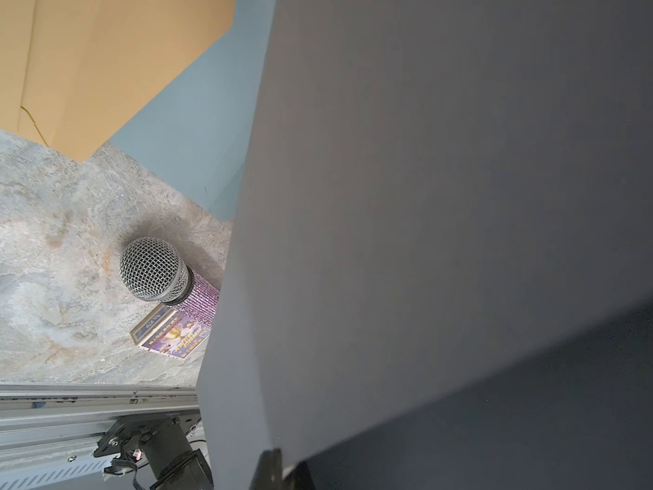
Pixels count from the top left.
Looking at this frame, how far are the fingertips from the microphone at column 156, row 273? No need to be exact.
About 19cm
